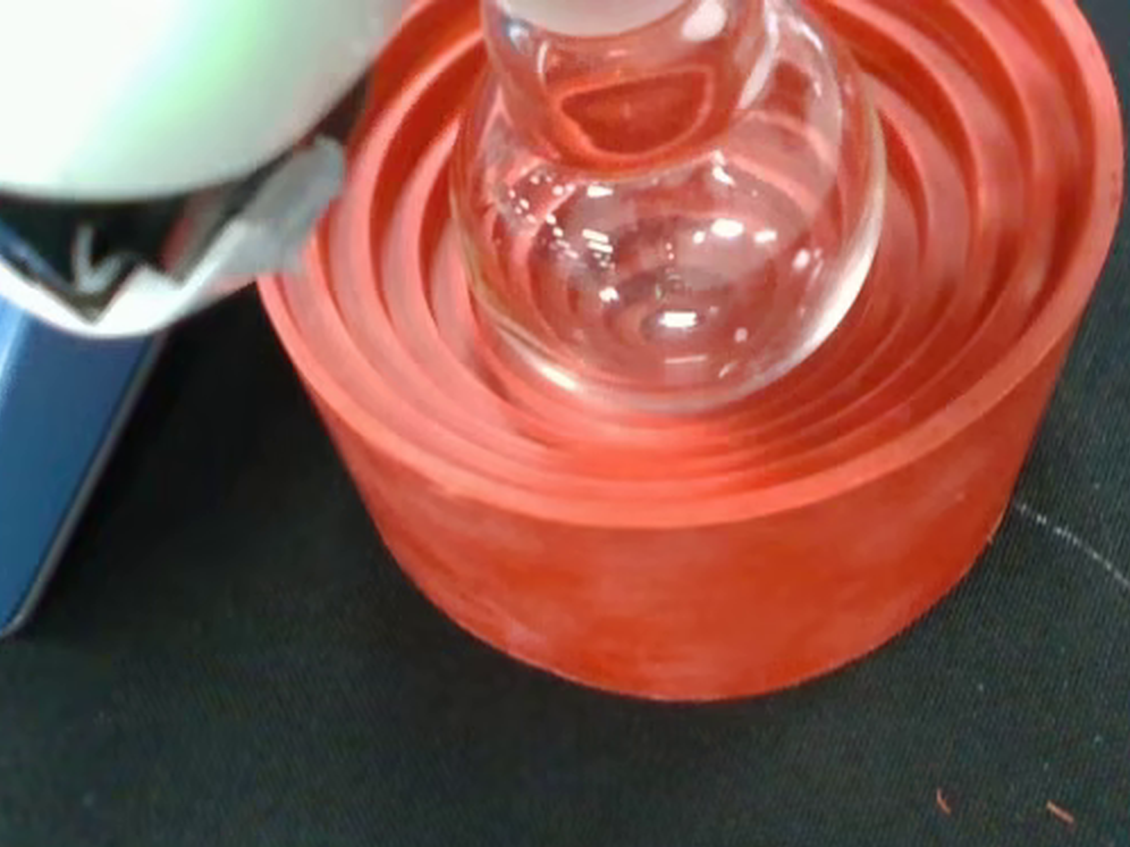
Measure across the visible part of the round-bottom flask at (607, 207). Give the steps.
Real size: about 4.8 cm
Edge pixels: (454, 207), (879, 207)
Size in pixels = 879 - 454 = 425 px
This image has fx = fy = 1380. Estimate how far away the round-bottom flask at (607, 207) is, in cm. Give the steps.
Depth = focal length * real size / size in pixels = 1380 * 4.8 / 425 = 15.6 cm
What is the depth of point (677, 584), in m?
0.142
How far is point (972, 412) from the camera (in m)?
0.132
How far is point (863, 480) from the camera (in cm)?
13.0
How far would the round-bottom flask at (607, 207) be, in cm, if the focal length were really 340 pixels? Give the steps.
Depth = focal length * real size / size in pixels = 340 * 4.8 / 425 = 3.8 cm
